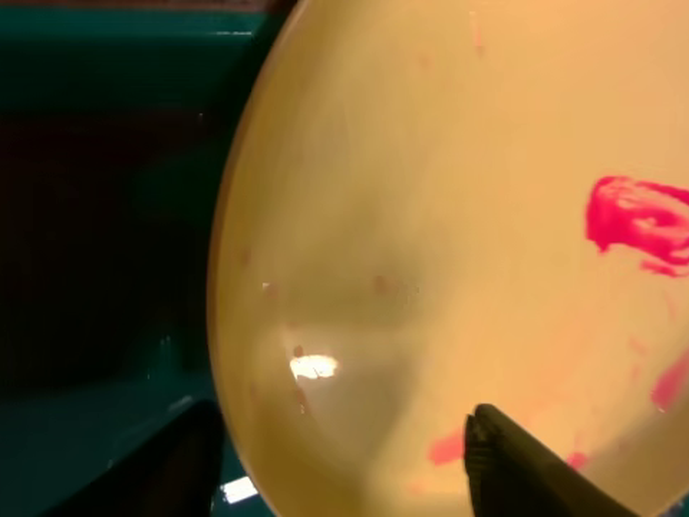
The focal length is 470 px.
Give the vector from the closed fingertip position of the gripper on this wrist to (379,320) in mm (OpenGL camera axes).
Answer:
(9, 19, -16)

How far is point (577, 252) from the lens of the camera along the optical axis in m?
0.129

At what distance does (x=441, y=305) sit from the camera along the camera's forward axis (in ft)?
0.386

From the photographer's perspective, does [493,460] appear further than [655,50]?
No

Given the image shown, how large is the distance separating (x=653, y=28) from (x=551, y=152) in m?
0.041

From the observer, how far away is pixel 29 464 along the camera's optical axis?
101 mm

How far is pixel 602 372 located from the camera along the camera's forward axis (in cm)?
14.4

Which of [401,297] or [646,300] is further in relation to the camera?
[646,300]

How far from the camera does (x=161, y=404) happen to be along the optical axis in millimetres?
109

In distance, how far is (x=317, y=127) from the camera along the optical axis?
0.300 feet

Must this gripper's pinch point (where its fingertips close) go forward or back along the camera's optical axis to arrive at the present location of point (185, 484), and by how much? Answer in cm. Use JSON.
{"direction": "back", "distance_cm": 2.0}

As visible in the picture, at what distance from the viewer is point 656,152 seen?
128 mm

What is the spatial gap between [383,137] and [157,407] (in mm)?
80

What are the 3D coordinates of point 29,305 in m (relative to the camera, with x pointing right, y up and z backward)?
(-0.065, -0.010, -0.095)

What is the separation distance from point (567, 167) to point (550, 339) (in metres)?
0.049

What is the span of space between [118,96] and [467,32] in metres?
0.073

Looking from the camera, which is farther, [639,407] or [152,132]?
[639,407]

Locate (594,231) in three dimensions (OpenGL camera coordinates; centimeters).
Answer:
(7.0, 0.7, -12.9)

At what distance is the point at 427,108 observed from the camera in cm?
10.1

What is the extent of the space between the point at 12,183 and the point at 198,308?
44 mm

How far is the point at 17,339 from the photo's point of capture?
0.314ft

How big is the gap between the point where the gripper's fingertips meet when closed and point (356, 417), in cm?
2.0

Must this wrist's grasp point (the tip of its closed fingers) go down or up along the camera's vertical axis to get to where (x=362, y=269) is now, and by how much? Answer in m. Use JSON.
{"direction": "up", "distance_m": 0.032}

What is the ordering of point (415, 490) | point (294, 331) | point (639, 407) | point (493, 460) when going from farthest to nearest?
point (639, 407) > point (415, 490) > point (294, 331) > point (493, 460)

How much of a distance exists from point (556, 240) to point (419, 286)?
43 mm

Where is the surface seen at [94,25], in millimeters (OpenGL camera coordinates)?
(-46, 43, -85)

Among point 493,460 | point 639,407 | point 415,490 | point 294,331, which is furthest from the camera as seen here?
point 639,407
